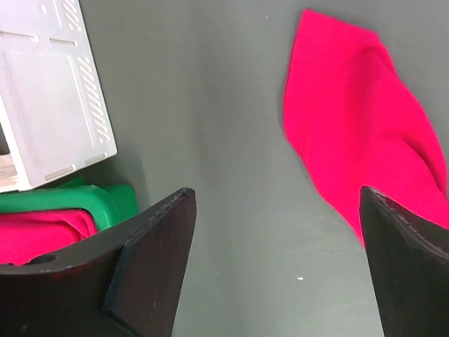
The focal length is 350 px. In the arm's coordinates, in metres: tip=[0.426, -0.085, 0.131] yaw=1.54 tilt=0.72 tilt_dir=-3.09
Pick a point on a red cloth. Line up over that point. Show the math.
Red cloth: pixel (19, 236)
Spot straight below the gripper: (288, 154)
Error right in the picture ≈ -0.162 m
Error up in the picture ≈ -0.041 m
Picture right, in the arm's axes = (cos(yaw), sin(yaw)) = (cos(1.54), sin(1.54)) = (0.031, 1.000)
Picture up, in the arm's axes = (-sin(yaw), cos(yaw)) = (-1.000, 0.031)
Move = error right × picture right + error up × picture up = -0.162 × (0.031, 1.000) + (-0.041) × (-1.000, 0.031) = (0.036, -0.163) m
New position = tip + move = (0.426, -0.085) + (0.036, -0.163) = (0.462, -0.248) m
Distance to move = √(0.036² + (-0.163)²) = 0.167 m
Lined up to begin with (within 0.02 m)? 0.167 ≥ 0.02, so no
